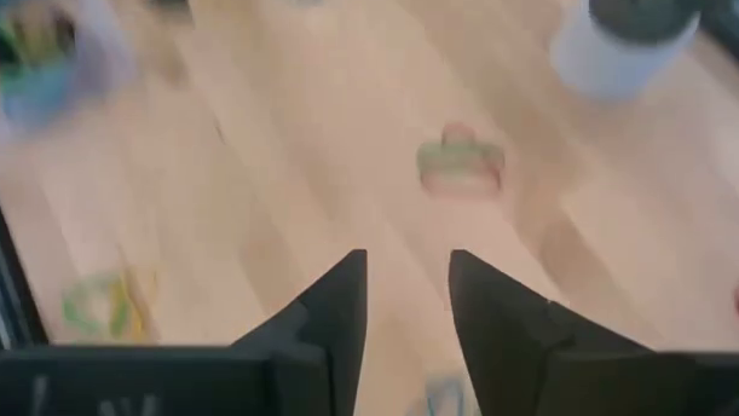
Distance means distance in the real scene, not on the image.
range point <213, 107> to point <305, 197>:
14.4 cm
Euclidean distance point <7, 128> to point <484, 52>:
51.3 cm
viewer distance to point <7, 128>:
41.0 cm
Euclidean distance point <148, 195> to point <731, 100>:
58.6 cm
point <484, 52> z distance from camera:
41.5 cm
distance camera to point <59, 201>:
39.1 cm
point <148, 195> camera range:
38.9 cm
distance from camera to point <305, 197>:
38.2 cm
